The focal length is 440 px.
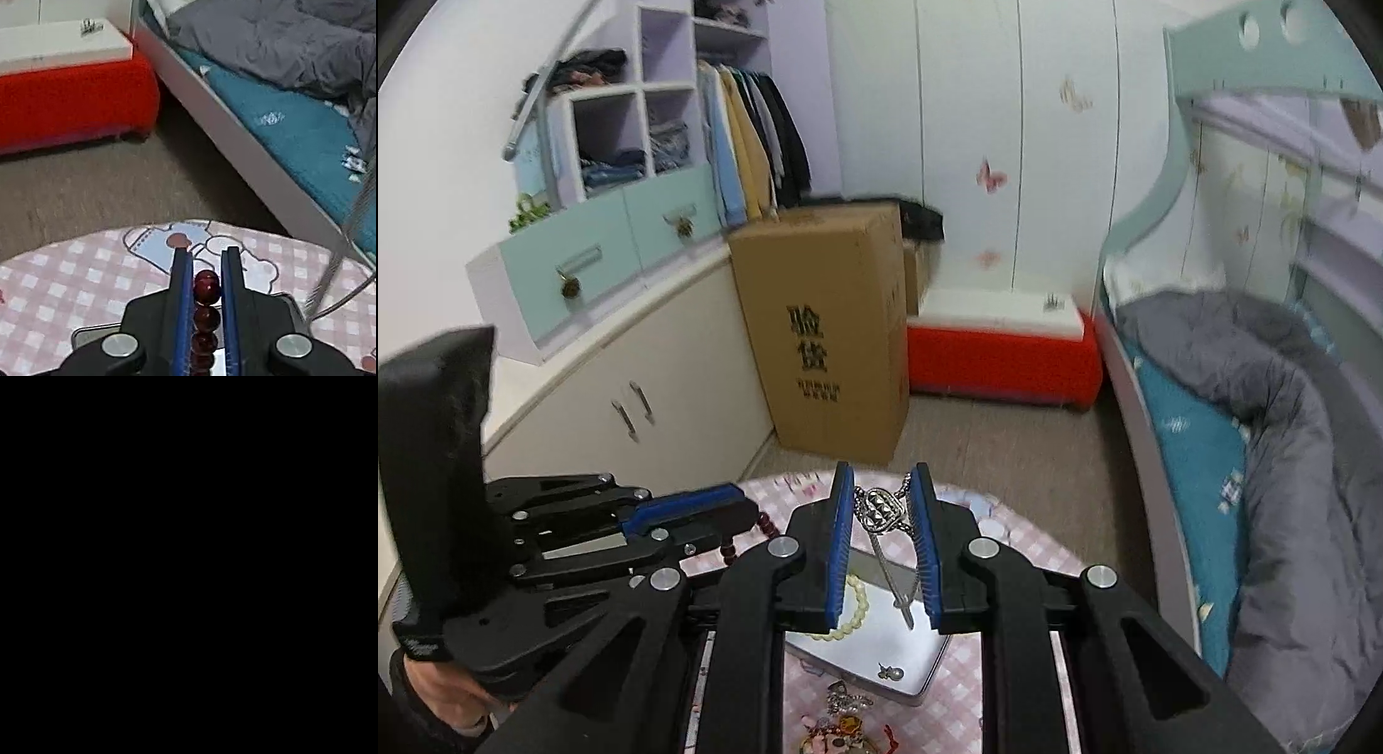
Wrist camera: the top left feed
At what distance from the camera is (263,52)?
4.187ft

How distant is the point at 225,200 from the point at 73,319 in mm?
1227

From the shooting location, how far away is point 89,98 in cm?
142.3

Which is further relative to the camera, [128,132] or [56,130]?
[128,132]

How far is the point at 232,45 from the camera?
132.1 cm

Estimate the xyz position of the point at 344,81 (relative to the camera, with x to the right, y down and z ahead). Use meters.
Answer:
(0.446, -0.300, 1.178)

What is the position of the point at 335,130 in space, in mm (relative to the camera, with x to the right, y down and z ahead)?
(397, -151, 1135)

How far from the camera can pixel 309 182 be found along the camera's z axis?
966 mm

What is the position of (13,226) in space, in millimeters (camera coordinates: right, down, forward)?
(-538, 125, 1289)

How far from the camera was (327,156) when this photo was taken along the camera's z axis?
1.039m

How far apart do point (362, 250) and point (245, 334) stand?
2.741 feet

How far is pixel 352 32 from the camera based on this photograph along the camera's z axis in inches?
46.24

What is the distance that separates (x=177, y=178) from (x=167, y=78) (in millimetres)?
355

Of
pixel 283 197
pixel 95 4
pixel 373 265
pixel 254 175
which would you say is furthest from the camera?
pixel 95 4

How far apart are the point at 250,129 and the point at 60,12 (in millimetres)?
922

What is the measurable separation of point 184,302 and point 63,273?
272 millimetres

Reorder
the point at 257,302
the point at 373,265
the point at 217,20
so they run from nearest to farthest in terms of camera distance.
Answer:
1. the point at 257,302
2. the point at 373,265
3. the point at 217,20

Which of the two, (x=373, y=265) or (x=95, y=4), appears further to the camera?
(x=95, y=4)

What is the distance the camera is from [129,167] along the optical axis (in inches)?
62.32

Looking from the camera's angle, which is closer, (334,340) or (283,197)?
(334,340)

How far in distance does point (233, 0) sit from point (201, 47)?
0.282 m

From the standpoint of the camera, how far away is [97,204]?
4.655 feet

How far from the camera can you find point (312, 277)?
0.375 meters
